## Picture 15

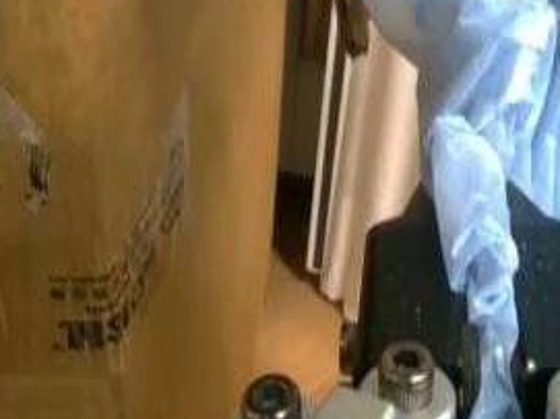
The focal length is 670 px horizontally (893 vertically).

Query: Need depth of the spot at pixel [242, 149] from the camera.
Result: About 38 centimeters
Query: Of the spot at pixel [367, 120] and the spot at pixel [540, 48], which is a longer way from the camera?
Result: The spot at pixel [367, 120]
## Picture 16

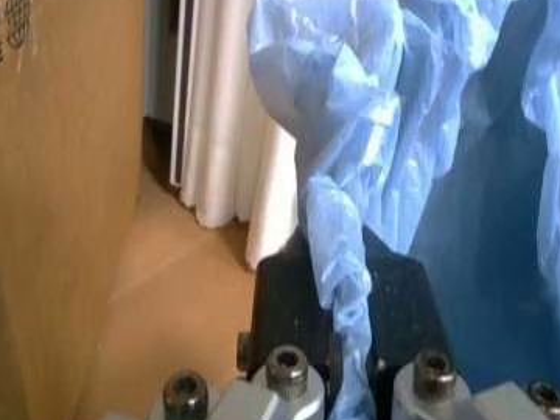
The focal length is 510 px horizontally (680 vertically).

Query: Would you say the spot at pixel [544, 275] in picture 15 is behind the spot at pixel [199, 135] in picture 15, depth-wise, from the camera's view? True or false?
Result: False
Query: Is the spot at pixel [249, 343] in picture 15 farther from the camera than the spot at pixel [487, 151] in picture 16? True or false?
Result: True
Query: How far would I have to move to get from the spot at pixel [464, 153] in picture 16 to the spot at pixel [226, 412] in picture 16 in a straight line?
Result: About 12 centimeters
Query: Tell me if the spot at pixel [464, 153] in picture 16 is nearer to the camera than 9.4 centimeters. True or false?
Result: False
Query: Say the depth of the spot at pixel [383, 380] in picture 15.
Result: About 9 centimeters
